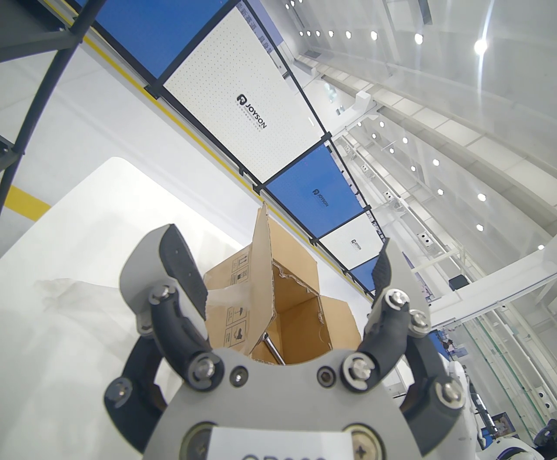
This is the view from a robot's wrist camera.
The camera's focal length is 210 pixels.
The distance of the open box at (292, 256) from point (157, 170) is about 1.38 m.
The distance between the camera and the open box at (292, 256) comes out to 0.59 m.
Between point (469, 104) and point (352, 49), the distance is 4.27 m.
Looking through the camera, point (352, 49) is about 6.67 m away.
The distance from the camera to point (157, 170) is 1.47 m.
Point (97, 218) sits 0.37 m from the camera.
